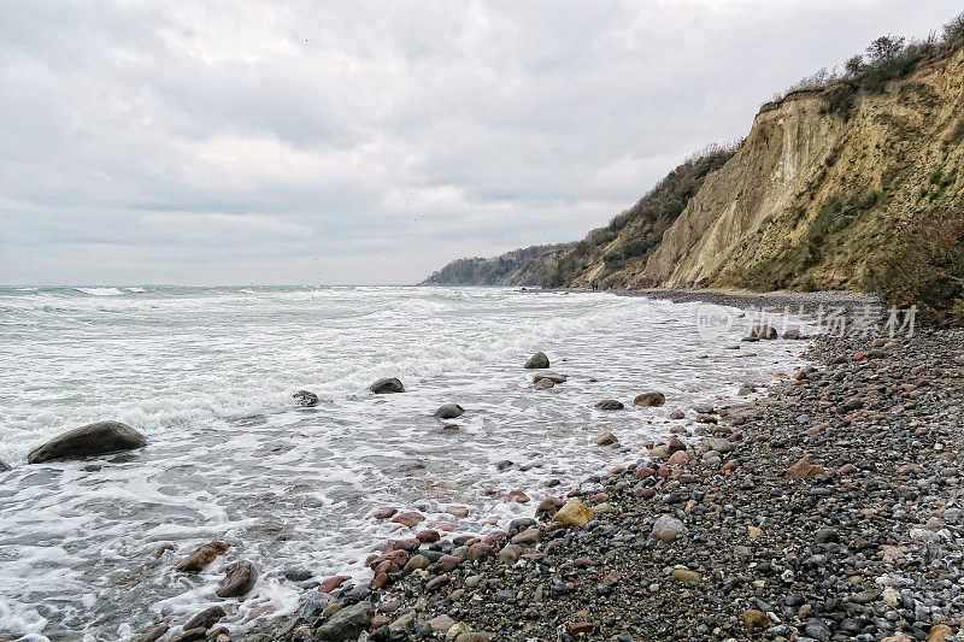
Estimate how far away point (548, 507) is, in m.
3.717
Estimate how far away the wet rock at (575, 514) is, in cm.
348.0
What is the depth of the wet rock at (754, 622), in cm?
212.3
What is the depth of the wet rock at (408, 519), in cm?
372.2
